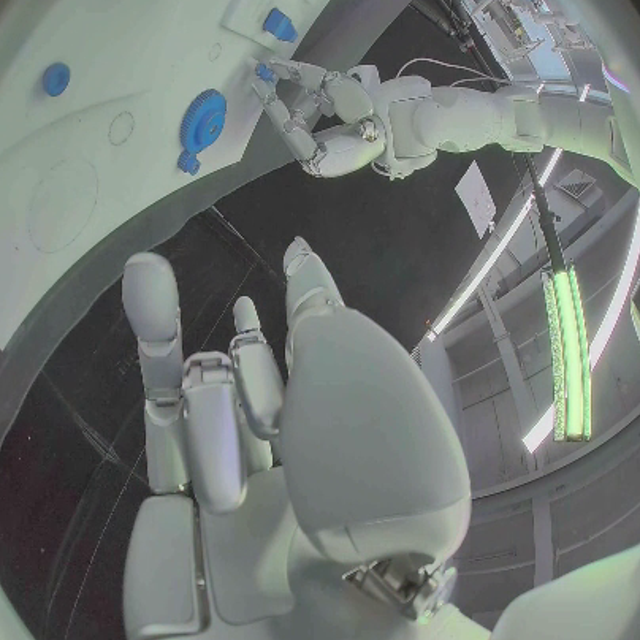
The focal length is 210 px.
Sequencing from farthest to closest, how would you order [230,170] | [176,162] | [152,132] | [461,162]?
[461,162]
[230,170]
[176,162]
[152,132]

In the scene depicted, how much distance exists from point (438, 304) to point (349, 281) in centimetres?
52.7

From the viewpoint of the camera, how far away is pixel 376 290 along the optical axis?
1.06m

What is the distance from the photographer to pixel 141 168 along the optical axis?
0.14m

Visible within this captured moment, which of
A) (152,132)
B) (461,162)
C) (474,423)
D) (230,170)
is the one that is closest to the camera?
(152,132)

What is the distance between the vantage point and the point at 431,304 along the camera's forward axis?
1.10m

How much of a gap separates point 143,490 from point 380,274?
3.932 feet

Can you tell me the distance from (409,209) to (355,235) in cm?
29.4

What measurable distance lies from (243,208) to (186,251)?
0.32m

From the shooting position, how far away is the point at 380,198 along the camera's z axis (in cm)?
93.4

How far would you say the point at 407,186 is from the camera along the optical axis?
92.2cm

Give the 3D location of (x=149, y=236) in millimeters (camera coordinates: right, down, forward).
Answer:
(-217, -90, 214)

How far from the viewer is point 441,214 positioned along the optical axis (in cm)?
96.3

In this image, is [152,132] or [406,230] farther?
[406,230]

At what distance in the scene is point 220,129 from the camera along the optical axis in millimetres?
189

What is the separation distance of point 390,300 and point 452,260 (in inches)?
15.91

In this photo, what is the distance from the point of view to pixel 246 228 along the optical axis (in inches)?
36.30

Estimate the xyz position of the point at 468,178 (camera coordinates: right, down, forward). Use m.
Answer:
(0.792, -0.613, 0.899)

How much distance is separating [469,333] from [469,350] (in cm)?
23.4

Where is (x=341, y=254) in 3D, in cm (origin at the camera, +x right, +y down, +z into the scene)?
(10.3, -25.1, 100.2)

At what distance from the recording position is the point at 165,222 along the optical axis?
0.768ft

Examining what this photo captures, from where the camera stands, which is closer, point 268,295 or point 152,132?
point 152,132

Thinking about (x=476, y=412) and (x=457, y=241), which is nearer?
(x=457, y=241)
